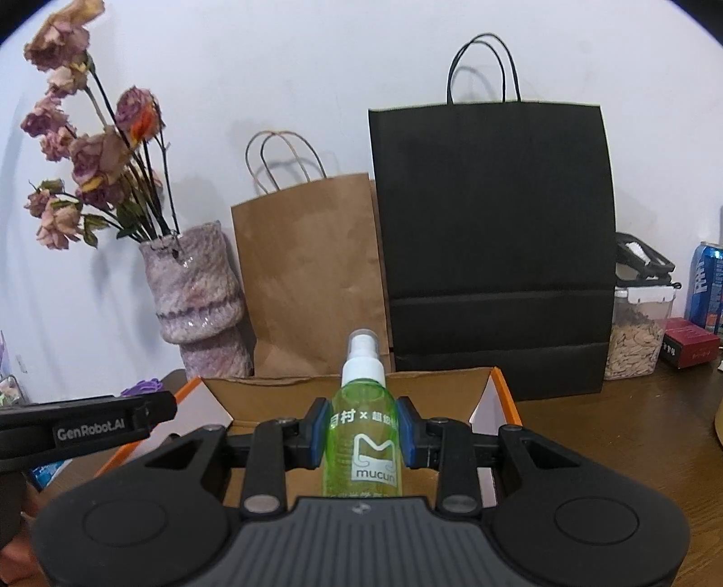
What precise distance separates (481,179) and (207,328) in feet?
1.206

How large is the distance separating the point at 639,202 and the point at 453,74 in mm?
315

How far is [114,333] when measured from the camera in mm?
615

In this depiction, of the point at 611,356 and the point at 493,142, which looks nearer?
the point at 493,142

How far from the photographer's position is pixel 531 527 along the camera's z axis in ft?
0.149

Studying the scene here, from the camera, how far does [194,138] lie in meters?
0.419

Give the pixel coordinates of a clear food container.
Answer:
(640, 325)

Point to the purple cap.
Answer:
(145,387)

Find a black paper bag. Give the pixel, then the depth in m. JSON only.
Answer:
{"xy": [495, 253], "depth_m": 0.306}

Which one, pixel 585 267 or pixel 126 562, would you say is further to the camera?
pixel 585 267

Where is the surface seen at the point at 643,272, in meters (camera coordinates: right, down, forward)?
(0.315, -0.061, 0.276)

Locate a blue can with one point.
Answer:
(707,284)

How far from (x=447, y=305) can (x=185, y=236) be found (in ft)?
1.056

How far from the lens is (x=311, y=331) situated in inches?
16.30

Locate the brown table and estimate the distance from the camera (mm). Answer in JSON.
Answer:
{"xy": [610, 434], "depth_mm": 259}

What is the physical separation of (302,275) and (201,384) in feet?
0.585

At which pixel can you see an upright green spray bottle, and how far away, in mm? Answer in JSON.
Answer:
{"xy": [364, 429], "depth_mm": 113}

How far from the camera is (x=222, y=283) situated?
0.419m

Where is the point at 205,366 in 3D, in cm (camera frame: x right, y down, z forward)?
(-22.2, 5.6, 43.5)

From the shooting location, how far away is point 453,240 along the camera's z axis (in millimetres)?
312

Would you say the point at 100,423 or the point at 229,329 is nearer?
the point at 100,423

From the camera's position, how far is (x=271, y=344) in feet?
1.509

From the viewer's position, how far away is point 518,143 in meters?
0.264
